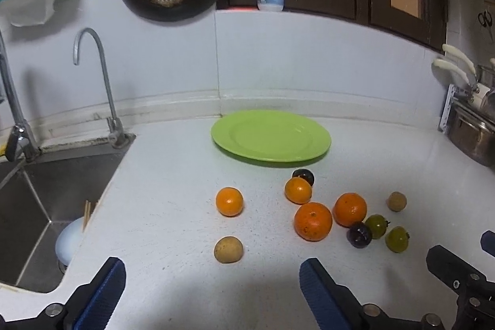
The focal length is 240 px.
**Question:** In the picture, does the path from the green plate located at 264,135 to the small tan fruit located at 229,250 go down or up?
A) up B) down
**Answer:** B

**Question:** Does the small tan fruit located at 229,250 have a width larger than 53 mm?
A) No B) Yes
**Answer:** A

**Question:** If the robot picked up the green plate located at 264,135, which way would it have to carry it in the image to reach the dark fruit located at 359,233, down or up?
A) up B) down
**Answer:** B

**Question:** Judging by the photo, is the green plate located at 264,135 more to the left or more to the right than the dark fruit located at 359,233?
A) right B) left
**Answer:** B

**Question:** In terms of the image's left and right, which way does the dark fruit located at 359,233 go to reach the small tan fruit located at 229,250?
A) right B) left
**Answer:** B

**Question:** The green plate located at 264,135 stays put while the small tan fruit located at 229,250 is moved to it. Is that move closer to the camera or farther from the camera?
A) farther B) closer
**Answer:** A

